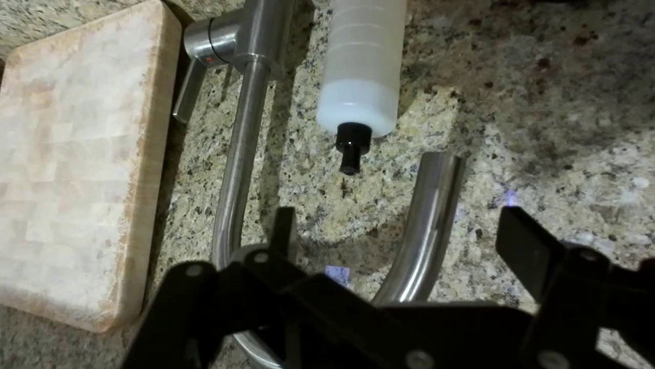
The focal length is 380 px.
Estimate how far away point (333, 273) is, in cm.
32.3
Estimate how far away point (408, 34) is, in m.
0.359
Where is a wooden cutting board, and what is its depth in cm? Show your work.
Pixel: (89, 78)
Endpoints: (53, 319), (96, 20)
Apparent size = sqrt((96 - 53)**2 + (319 - 20)**2) = 302 px
Real size ~ 37.4 cm
Depth = focal length * real size / apparent size = 380 * 37.4 / 302 = 47.1 cm
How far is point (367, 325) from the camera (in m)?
0.080
